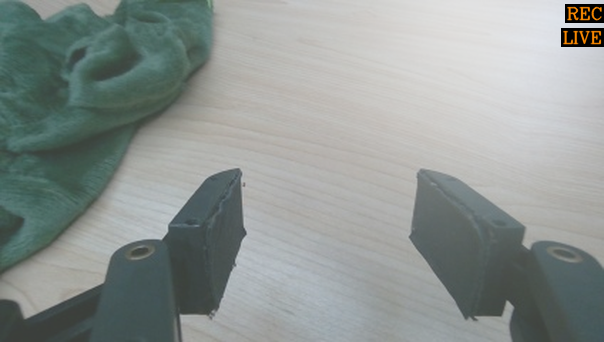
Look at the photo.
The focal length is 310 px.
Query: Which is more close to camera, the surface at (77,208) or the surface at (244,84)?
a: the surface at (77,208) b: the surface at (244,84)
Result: a
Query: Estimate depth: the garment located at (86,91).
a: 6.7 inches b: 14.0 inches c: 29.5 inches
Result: a
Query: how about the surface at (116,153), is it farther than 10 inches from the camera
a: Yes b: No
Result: b
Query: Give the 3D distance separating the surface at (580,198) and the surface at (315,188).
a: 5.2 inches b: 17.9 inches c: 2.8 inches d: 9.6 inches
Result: a
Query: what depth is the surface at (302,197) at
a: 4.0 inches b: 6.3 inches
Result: b
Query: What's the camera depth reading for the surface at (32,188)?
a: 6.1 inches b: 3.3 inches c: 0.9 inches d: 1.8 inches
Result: a
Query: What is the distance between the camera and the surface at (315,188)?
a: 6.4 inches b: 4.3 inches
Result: a
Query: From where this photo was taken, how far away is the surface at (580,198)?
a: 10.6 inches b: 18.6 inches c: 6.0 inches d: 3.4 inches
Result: c
